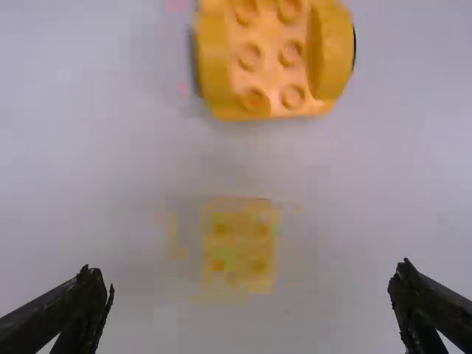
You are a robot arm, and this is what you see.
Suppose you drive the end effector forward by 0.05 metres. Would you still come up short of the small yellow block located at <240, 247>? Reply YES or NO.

NO.

